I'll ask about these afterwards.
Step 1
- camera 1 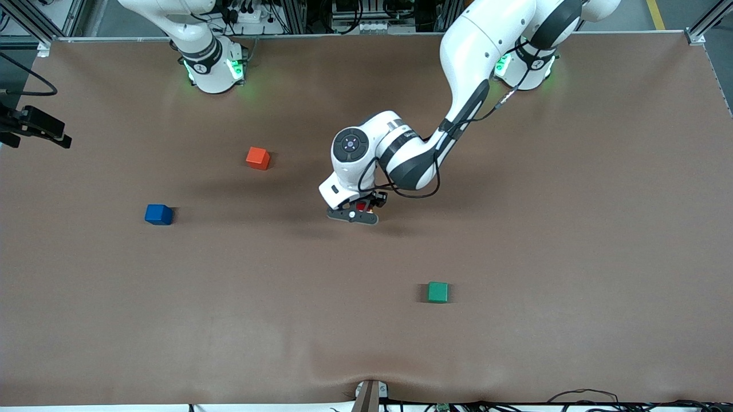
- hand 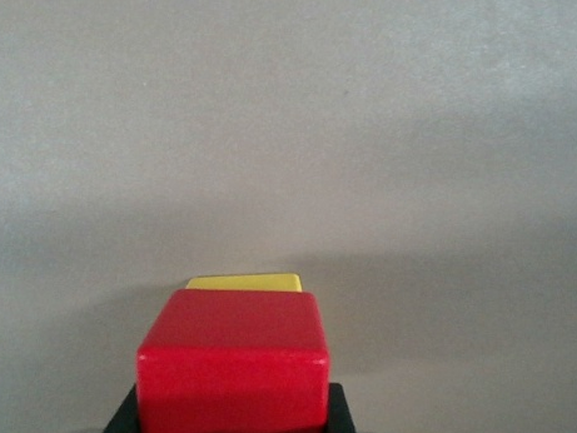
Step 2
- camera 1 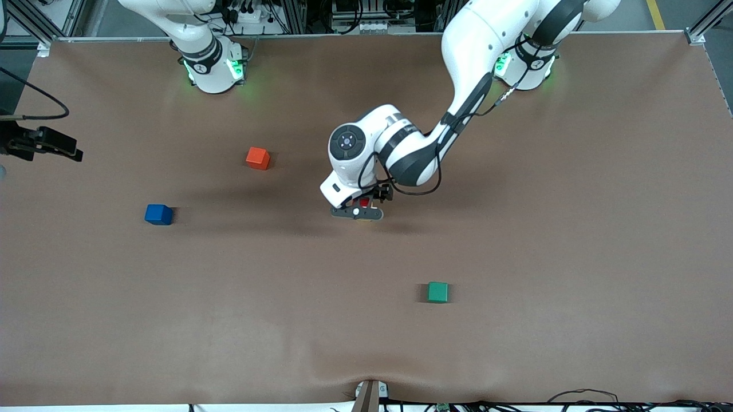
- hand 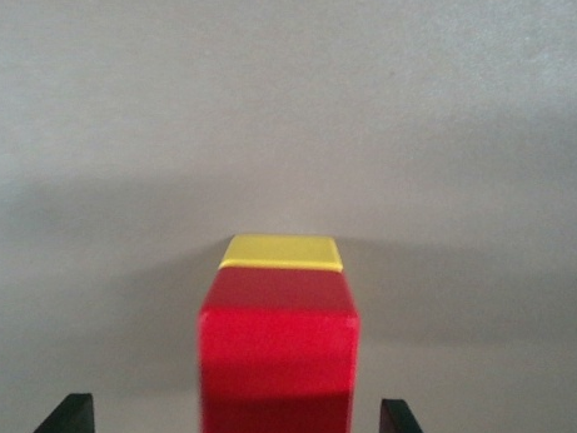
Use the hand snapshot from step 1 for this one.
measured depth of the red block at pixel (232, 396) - 12.3 centimetres
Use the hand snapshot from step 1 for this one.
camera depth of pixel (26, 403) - 23.0 centimetres
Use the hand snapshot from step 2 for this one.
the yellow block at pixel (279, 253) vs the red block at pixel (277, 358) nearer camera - the red block
